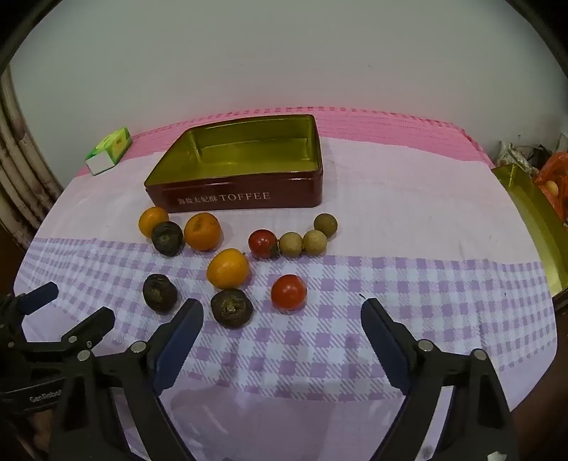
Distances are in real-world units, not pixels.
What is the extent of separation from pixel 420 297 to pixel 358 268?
0.071 metres

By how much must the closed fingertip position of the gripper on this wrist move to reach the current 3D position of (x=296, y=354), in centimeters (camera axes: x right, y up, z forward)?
(1.1, -5.7, 3.2)

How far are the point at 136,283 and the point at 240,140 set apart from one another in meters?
0.295

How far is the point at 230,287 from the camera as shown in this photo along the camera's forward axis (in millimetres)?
187

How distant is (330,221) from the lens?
0.216m

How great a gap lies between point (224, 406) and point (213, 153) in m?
0.377

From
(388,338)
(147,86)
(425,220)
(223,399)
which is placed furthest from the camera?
(147,86)

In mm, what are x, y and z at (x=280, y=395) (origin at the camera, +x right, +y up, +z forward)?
(-2, -123, 142)

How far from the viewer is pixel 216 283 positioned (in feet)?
0.602

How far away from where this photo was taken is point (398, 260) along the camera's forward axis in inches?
8.03

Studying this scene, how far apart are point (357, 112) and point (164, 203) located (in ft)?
1.432

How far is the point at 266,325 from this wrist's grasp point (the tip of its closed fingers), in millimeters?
64

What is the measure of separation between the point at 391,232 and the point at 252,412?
0.226 m

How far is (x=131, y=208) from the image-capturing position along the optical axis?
297mm

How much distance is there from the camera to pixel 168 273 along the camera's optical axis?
8.62 inches

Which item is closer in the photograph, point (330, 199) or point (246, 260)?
point (246, 260)

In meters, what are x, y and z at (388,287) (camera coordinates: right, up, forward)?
(0.101, -0.045, 0.188)

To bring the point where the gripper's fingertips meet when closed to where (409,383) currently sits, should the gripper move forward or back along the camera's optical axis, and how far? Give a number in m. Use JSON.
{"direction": "back", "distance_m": 0.074}

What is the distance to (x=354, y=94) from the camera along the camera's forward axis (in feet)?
1.327

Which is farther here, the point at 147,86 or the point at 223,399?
the point at 147,86

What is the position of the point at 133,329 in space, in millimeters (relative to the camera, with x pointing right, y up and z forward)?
(-158, -96, 179)

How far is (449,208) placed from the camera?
239mm

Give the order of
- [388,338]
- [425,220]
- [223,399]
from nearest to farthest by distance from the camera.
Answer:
[388,338] < [223,399] < [425,220]

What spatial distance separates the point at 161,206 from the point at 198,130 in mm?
175

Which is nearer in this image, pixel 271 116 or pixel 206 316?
pixel 206 316

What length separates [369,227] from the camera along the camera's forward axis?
0.761 feet

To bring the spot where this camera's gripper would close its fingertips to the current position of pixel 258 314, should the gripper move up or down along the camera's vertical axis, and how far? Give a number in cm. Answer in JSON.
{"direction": "down", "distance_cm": 2.9}
